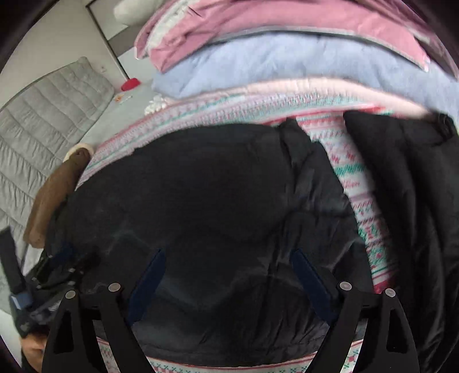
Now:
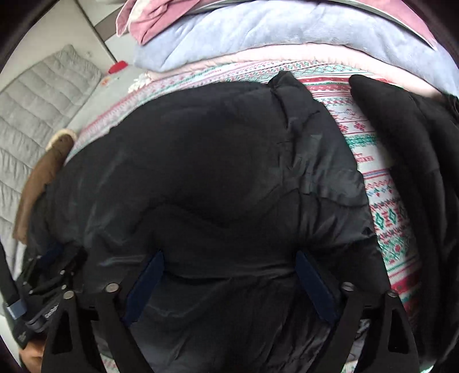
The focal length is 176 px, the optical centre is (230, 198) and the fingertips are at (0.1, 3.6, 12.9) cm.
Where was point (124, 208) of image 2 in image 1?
[143, 221]
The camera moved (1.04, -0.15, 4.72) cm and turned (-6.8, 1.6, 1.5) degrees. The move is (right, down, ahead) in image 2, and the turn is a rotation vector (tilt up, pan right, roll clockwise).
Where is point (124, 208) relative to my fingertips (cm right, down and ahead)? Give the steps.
In image 1: (143, 221)
Lens distortion: too large to triangulate
Depth ≈ 16.3 cm
Right of the camera ≈ -11.2 cm
Down from the camera ≈ 1.1 cm
Offset = (right, down, depth) − fingertips = (-11.2, 1.1, 16.3) − (0.1, 3.6, 12.9) = (-11.3, -2.5, 3.4) cm
Is that point where the fingertips would close? no
